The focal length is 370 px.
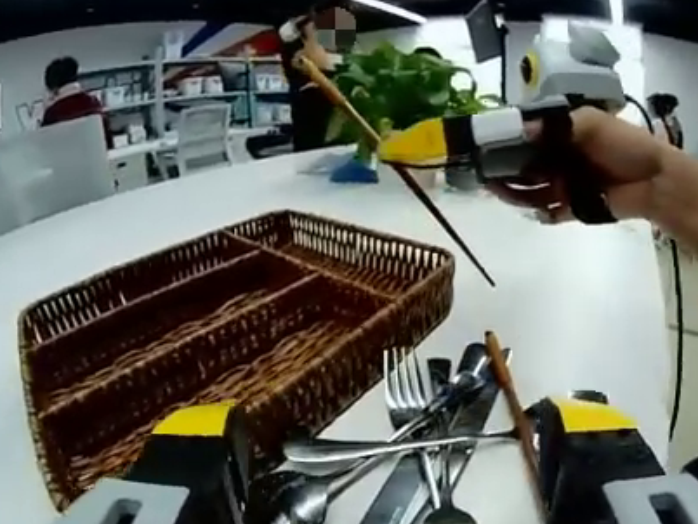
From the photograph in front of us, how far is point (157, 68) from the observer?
3.832 metres

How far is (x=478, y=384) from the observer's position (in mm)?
236

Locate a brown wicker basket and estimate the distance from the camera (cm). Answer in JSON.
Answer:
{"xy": [233, 327], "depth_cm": 25.1}

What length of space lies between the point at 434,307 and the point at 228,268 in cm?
19.1

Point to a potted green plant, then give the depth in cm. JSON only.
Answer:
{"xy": [403, 87], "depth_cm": 63.3}

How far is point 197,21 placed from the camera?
13.120 ft

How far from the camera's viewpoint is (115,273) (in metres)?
0.318

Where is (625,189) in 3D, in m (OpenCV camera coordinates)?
(0.183, -0.047, 0.189)

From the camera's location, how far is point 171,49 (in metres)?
3.909

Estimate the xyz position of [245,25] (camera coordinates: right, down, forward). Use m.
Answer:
(-1.609, -3.465, 4.456)

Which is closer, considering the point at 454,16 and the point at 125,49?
the point at 125,49

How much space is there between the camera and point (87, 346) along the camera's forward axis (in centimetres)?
23.7

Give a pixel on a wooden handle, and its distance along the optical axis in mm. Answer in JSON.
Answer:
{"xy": [511, 405], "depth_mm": 212}

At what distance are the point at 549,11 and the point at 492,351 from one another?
5413 mm

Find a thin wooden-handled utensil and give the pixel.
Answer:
(407,177)

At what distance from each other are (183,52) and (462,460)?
542.9cm

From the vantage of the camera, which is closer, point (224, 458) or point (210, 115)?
point (224, 458)

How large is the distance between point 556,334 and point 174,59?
5.201 meters

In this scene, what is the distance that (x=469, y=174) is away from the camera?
0.719 metres

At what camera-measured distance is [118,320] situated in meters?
0.258
